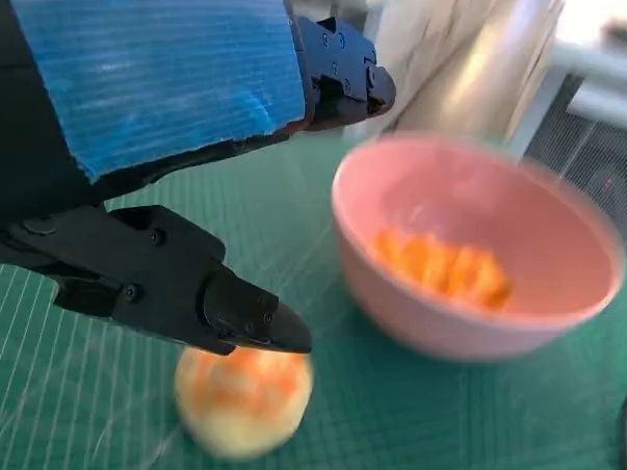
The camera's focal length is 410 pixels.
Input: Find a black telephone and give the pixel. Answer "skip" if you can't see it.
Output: skip
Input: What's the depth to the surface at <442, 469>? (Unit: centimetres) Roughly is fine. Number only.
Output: 24
